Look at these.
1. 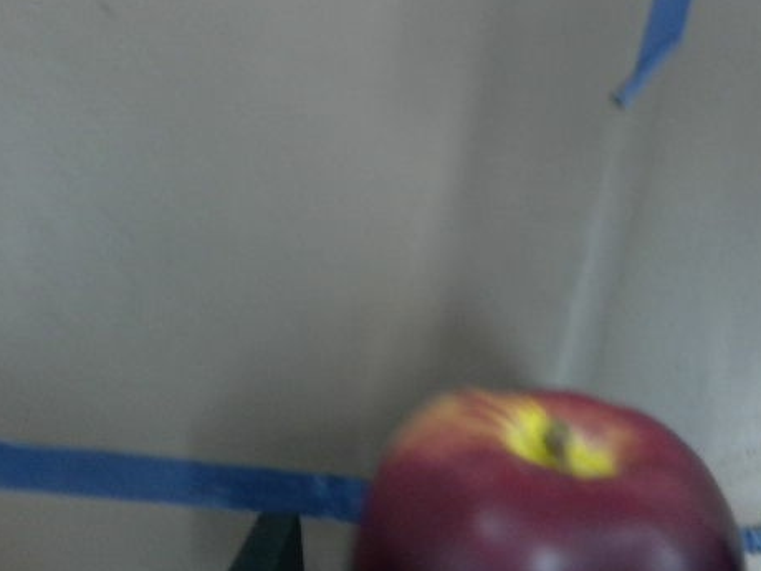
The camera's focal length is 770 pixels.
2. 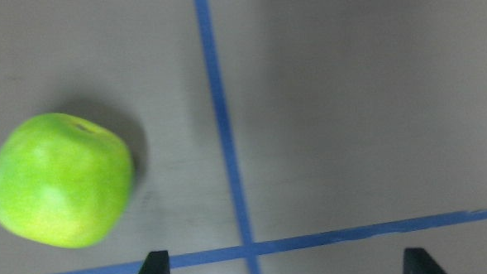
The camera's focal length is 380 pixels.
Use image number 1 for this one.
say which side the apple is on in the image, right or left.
Right.
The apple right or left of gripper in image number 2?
Left.
